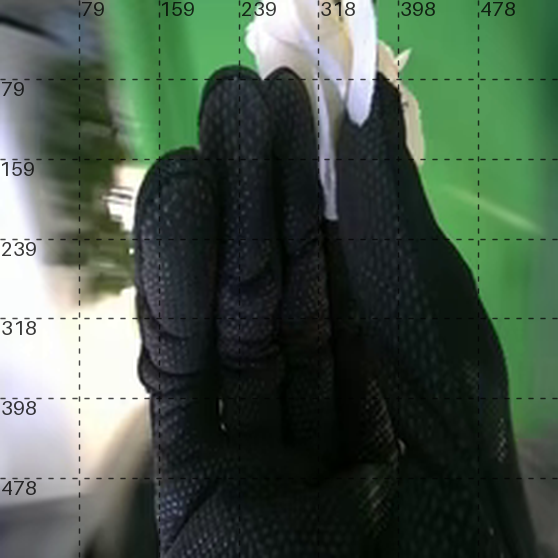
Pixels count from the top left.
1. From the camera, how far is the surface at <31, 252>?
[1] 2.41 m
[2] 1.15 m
1
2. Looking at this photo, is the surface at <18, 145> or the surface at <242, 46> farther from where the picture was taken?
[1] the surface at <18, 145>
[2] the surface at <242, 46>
1
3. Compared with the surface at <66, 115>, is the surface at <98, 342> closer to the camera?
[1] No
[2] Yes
1
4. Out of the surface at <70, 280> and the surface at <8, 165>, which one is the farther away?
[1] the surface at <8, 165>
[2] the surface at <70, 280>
2
